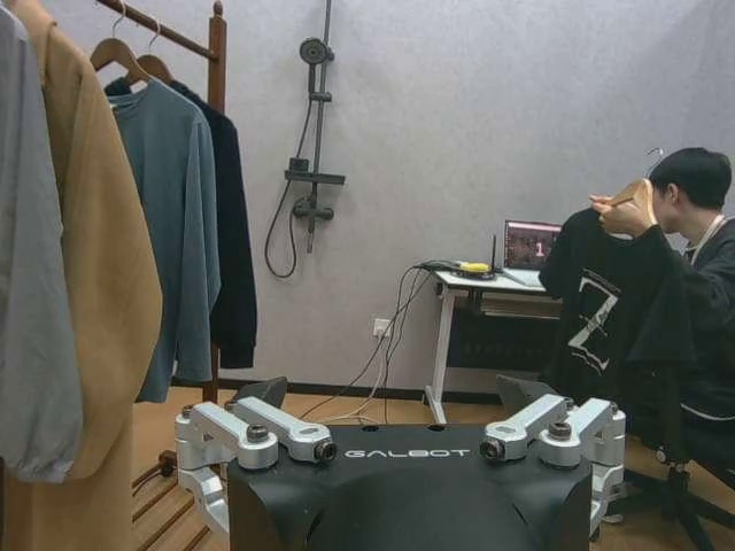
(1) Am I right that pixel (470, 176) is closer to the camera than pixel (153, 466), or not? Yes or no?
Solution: No.
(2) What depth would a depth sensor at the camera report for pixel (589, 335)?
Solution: 3.5 ft.
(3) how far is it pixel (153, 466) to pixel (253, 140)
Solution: 4.3 ft.
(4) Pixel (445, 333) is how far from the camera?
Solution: 6.0 ft.
